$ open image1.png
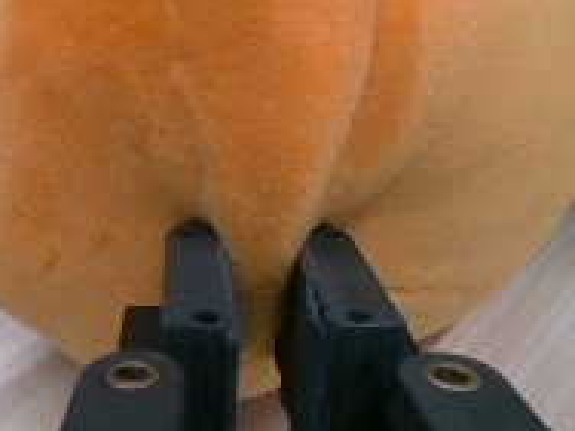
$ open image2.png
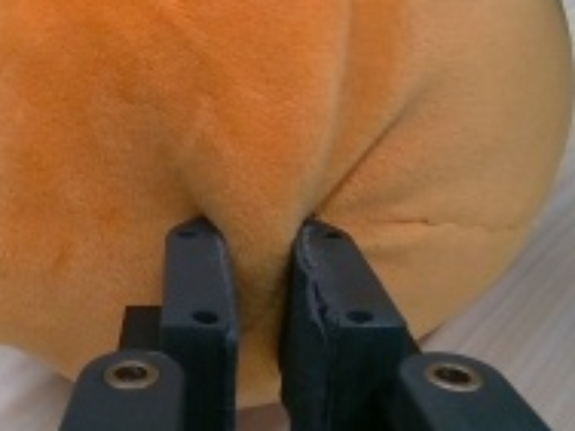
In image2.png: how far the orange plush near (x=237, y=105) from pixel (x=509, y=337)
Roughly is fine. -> 11 centimetres
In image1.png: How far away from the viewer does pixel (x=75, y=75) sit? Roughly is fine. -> 11 centimetres
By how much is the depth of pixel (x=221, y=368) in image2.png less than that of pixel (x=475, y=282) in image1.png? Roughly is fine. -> 5 centimetres
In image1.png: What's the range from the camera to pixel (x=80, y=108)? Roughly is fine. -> 11 centimetres
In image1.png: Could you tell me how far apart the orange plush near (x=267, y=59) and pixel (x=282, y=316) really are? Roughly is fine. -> 4 centimetres
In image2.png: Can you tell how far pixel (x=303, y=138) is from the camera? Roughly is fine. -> 11 centimetres
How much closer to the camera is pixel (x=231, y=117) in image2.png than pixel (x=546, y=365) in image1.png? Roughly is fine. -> 6 centimetres
